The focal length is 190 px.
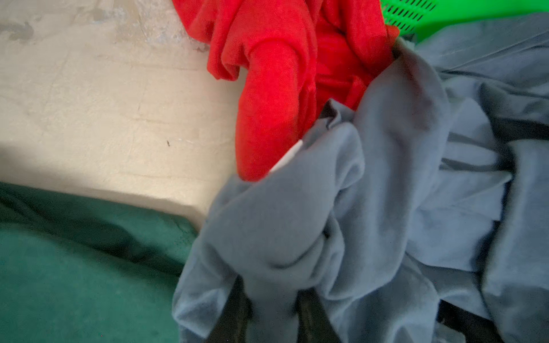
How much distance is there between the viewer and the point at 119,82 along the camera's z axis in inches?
6.31

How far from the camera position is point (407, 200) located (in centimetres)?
10.0

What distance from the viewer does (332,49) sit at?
17.0 cm

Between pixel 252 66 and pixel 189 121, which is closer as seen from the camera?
pixel 252 66

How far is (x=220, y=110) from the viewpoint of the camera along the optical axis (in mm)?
181

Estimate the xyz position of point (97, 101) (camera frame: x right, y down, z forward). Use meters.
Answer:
(-0.140, -0.051, 0.155)

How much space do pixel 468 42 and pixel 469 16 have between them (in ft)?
0.066

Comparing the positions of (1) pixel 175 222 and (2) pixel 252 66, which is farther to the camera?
(1) pixel 175 222

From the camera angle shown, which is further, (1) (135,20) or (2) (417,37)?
(2) (417,37)

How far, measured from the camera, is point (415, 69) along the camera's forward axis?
0.379 feet

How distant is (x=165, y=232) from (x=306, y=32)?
0.158 m

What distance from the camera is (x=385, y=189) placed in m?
0.104

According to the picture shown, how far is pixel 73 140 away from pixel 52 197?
4.2 cm

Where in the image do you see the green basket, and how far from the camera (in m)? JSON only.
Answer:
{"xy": [445, 12], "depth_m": 0.170}

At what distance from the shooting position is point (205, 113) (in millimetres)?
177

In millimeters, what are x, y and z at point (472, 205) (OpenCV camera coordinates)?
(143, 24, 137)

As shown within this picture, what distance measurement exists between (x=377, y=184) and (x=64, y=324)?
8.43 inches

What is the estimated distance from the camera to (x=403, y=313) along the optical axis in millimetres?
111
